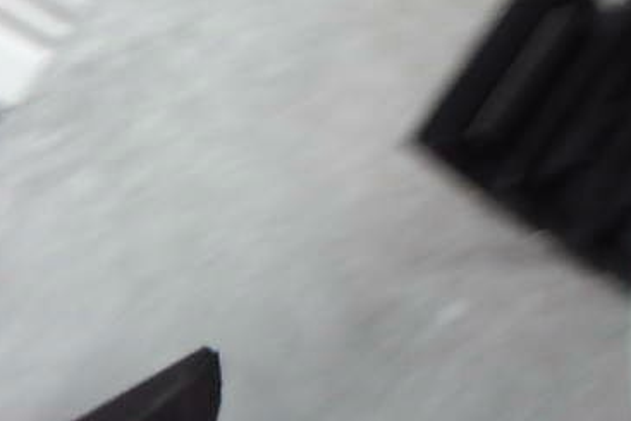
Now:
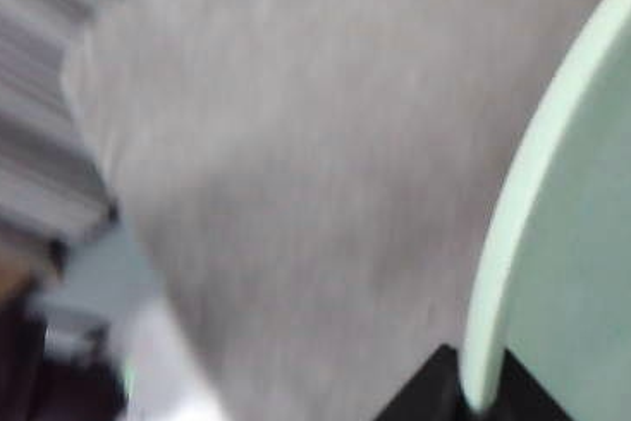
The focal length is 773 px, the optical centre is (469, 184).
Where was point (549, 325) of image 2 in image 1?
moved
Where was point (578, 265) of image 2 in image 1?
moved
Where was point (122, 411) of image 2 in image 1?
out of view
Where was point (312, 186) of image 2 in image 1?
hidden
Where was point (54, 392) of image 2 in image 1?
out of view
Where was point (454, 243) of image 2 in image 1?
out of view
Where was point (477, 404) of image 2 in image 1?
moved
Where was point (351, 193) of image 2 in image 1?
hidden
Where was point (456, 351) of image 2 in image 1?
on the gripper
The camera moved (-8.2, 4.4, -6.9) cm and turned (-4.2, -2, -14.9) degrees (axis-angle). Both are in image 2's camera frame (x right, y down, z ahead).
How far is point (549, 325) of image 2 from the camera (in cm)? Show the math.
In image 1: it moved, so can't triangulate
Estimated depth ≈ 11.7 cm
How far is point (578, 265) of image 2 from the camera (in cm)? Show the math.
In image 1: it moved, so can't triangulate
Estimated depth ≈ 11.7 cm
